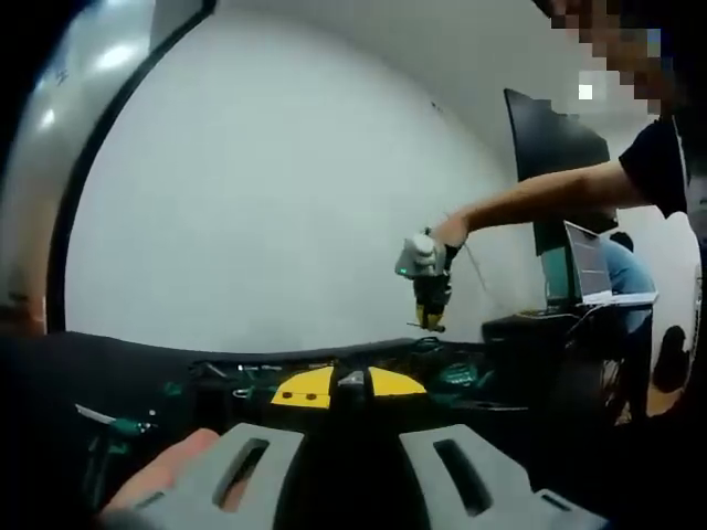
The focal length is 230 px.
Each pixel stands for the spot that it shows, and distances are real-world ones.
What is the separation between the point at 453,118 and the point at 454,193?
0.83 m

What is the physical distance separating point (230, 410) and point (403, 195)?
99.4cm

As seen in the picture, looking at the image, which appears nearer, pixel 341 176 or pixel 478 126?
pixel 341 176

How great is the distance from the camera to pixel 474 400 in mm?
272

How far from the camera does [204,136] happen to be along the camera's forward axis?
533 mm

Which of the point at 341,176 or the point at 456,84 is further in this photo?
the point at 456,84

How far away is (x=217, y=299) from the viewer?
0.53 meters

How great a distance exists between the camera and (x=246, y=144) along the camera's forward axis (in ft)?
2.02

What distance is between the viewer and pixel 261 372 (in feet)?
0.97

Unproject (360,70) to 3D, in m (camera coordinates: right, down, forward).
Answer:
(0.016, -1.101, 0.988)

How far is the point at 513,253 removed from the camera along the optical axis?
164.7 centimetres

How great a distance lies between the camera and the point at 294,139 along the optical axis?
717 millimetres

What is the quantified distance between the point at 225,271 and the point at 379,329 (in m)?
0.55

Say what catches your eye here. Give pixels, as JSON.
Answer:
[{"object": "bare forearm", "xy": [536, 202]}]

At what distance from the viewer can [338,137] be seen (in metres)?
0.83

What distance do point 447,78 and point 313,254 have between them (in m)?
1.69

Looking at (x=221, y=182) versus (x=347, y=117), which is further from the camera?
(x=347, y=117)

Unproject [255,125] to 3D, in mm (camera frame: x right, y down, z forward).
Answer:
(-347, -472, 638)
